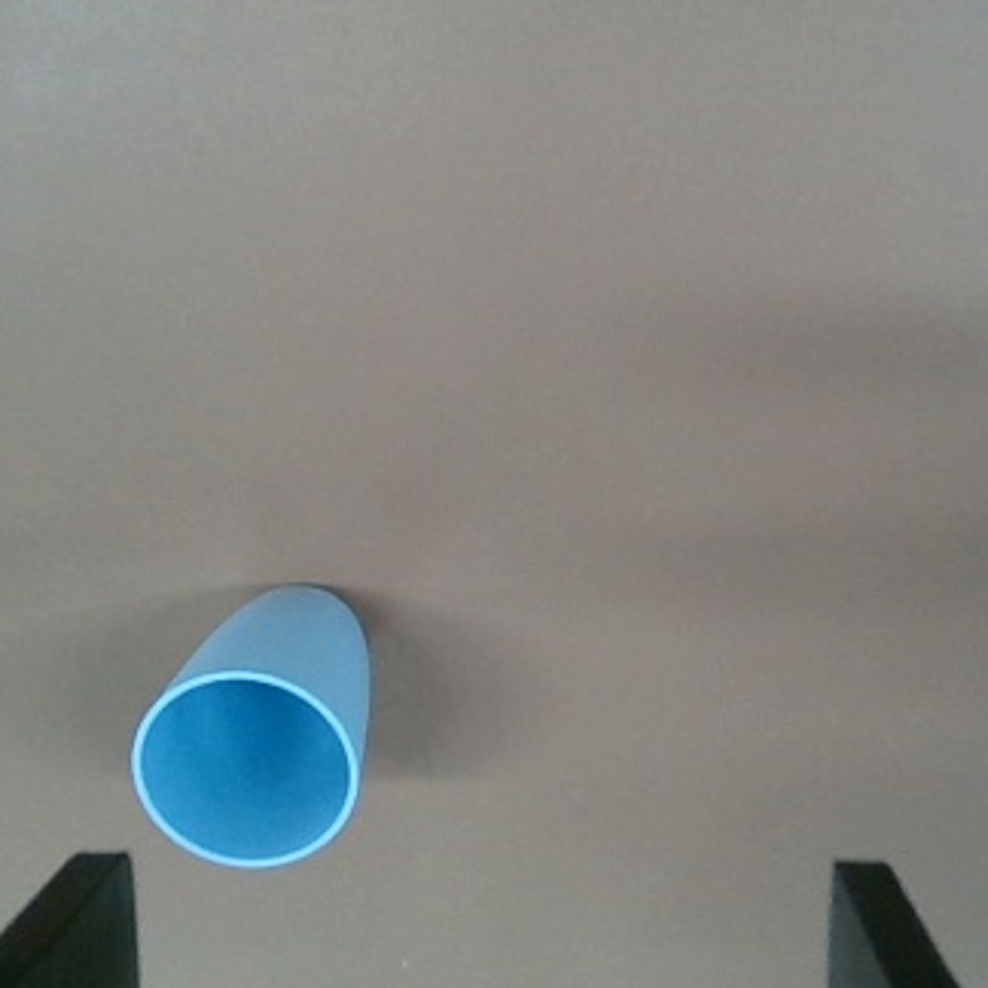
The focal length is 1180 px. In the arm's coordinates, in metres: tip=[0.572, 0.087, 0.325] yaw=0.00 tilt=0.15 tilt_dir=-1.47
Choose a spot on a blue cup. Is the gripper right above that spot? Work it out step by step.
Blue cup: at (248, 751)
Going straight down, the gripper lands at: (523, 390)
Error right in the picture ≈ -0.113 m
Error up in the picture ≈ -0.138 m
Picture right, in the arm's axes = (cos(yaw), sin(yaw)) = (cos(0.00), sin(0.00)) = (1.000, 0.000)
Picture up, in the arm's axes = (-sin(yaw), cos(yaw)) = (0.000, 1.000)
Move = error right × picture right + error up × picture up = -0.113 × (1.000, 0.000) + (-0.138) × (0.000, 1.000) = (-0.113, -0.138) m
Goal = tip + move = (0.572, 0.087) + (-0.113, -0.138) = (0.459, -0.051) m
Length of the move = √((-0.113)² + (-0.138)²) = 0.178 m
Lined up (within 0.02 m)? 0.178 ≥ 0.02, so no
